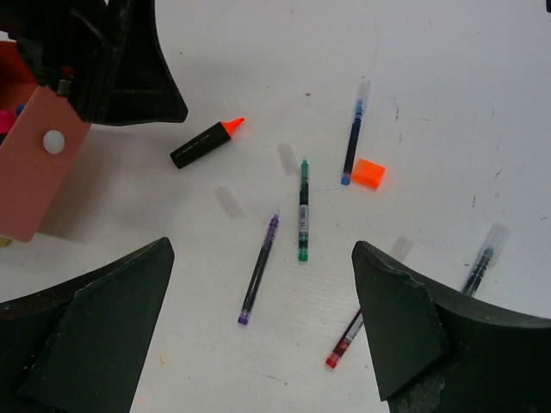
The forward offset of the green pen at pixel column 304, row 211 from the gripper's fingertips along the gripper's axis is 14.3cm.
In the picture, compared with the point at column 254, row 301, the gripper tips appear higher.
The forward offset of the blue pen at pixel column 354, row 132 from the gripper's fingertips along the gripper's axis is 23.4cm.
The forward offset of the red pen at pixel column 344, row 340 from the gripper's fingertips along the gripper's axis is 1.9cm.
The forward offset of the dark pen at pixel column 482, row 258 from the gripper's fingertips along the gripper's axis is 8.4cm.
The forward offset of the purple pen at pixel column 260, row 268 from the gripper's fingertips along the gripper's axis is 8.7cm.
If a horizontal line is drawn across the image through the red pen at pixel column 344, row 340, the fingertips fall above it.
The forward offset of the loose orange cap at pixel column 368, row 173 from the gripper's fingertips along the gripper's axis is 17.9cm.
